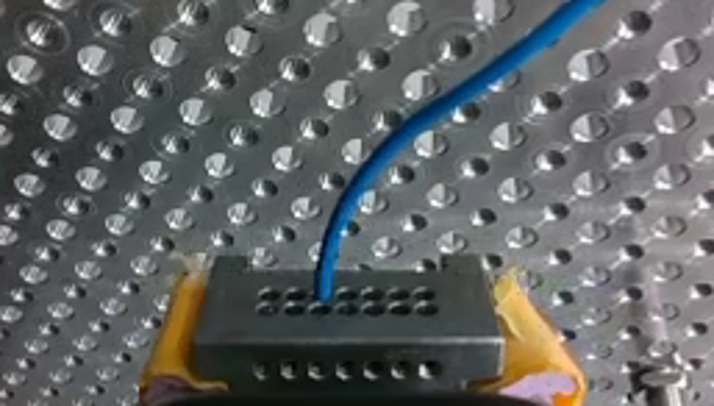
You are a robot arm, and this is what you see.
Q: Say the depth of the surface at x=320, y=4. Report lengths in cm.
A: 19.3 centimeters
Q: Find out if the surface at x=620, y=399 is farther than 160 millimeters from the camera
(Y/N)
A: Y
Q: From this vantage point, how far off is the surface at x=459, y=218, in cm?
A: 24.2 centimeters
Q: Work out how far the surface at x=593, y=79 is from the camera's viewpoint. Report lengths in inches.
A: 8.0 inches
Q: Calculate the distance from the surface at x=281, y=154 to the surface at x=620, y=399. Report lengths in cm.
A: 15.8 centimeters
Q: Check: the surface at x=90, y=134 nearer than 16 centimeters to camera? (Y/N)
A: N
